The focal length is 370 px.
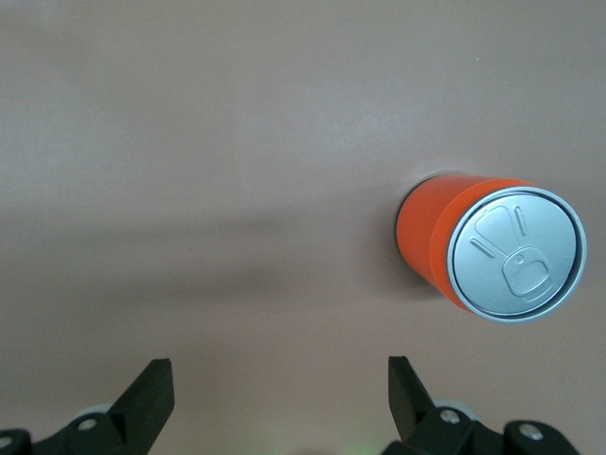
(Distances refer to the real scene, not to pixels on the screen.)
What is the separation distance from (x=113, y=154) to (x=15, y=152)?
6.33 inches

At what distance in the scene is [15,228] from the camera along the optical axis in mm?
621

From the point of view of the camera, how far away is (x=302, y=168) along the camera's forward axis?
0.607m

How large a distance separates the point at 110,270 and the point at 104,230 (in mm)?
71

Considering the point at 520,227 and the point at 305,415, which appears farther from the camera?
the point at 305,415

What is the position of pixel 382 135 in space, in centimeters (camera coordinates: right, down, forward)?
(12.5, -15.3, 59.8)

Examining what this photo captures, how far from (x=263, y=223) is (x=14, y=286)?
0.455 meters

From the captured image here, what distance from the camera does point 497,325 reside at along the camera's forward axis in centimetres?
66.0

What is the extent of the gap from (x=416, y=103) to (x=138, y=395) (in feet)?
1.916

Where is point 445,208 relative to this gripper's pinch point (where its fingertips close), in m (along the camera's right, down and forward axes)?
(0.188, -0.086, 0.298)

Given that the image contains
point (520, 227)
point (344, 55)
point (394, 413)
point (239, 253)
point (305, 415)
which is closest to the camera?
point (394, 413)

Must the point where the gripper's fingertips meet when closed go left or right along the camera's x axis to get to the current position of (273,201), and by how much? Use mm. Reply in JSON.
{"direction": "left", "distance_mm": 43}

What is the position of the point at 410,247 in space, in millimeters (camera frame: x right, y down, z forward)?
(159, 28, 553)

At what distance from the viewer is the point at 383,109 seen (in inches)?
23.27

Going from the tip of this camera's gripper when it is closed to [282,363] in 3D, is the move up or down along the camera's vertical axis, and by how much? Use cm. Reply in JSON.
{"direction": "down", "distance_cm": 18.7}

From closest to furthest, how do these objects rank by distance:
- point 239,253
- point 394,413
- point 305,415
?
point 394,413, point 239,253, point 305,415

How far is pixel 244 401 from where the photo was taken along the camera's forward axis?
0.684 m

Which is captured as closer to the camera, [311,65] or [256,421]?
[311,65]

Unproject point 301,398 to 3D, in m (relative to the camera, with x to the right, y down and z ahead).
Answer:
(-0.007, 0.317, 0.683)

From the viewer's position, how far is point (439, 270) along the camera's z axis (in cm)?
45.2

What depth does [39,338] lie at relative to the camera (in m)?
0.657

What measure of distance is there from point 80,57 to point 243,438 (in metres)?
0.724

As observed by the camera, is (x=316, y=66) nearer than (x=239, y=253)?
Yes

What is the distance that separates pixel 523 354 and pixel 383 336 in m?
0.264

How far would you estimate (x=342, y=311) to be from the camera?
0.653 metres

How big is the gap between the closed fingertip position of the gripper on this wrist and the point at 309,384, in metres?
0.563

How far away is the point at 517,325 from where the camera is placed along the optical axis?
660 millimetres
